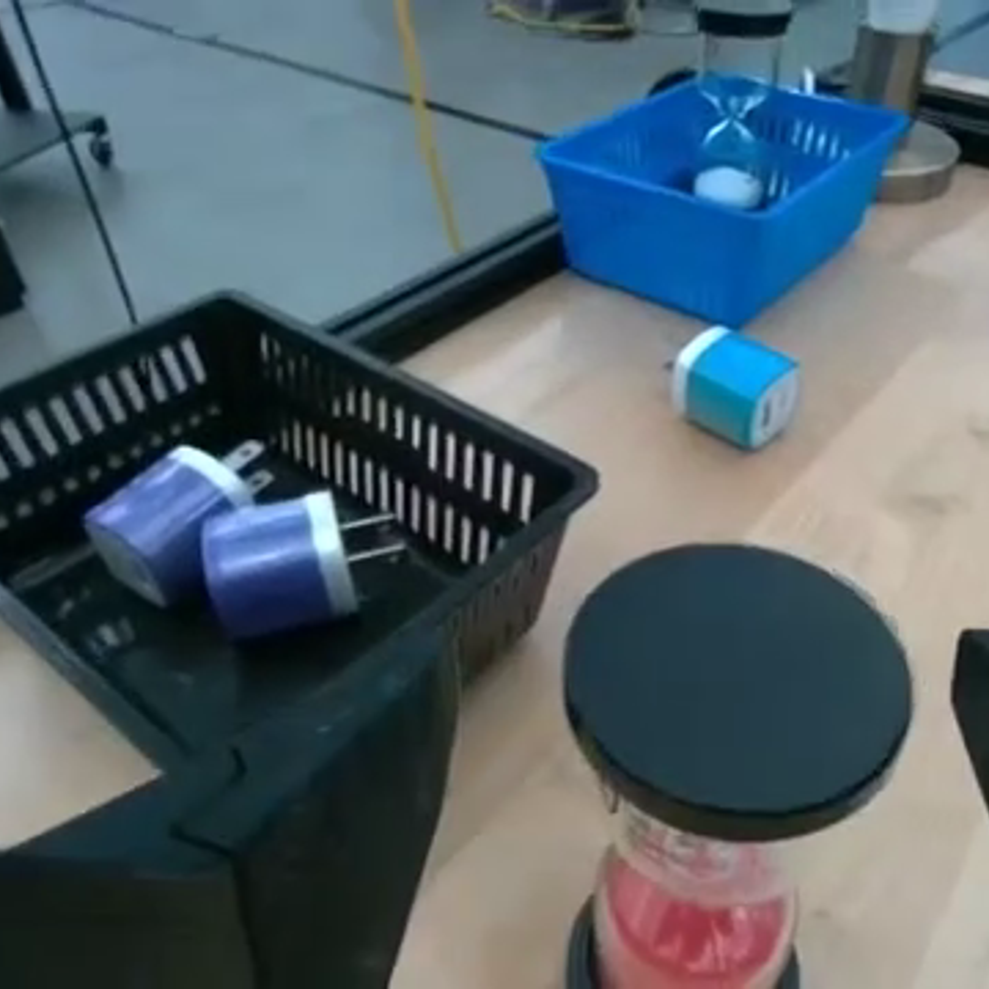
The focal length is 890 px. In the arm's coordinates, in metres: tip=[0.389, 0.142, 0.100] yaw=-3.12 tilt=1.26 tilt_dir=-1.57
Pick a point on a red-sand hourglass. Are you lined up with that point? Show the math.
Red-sand hourglass: pixel (737, 682)
Where the gripper would land, going straight down: (698, 684)
Offset right in the picture ≈ 0.005 m
Offset up in the picture ≈ 0.001 m
Picture right, in the arm's axes = (cos(yaw), sin(yaw)) = (cos(-3.12), sin(-3.12)) = (-1.000, -0.022)
Picture up, in the arm's axes = (-sin(yaw), cos(yaw)) = (0.022, -1.000)
Move = offset right × picture right + offset up × picture up = 0.005 × (-1.000, -0.022) + 0.001 × (0.022, -1.000) = (-0.005, -0.001) m
New position = tip + move = (0.389, 0.142) + (-0.005, -0.001) = (0.384, 0.141) m
Distance to move = √((-0.005)² + (-0.001)²) = 0.005 m
Lined up (within 0.02 m)? 0.005 < 0.02, so yes
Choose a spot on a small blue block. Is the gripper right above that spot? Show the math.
Small blue block: pixel (737, 385)
Where the gripper would land, going straight down: (698, 684)
Offset right in the picture ≈ 0.032 m
Offset up in the picture ≈ 0.184 m
Picture right, in the arm's axes = (cos(yaw), sin(yaw)) = (cos(-3.12), sin(-3.12)) = (-1.000, -0.022)
Picture up, in the arm's axes = (-sin(yaw), cos(yaw)) = (0.022, -1.000)
Move = offset right × picture right + offset up × picture up = 0.032 × (-1.000, -0.022) + 0.184 × (0.022, -1.000) = (-0.028, -0.185) m
New position = tip + move = (0.389, 0.142) + (-0.028, -0.185) = (0.361, -0.043) m
Distance to move = √((-0.028)² + (-0.185)²) = 0.187 m
Lined up (within 0.02 m)? 0.187 ≥ 0.02, so no
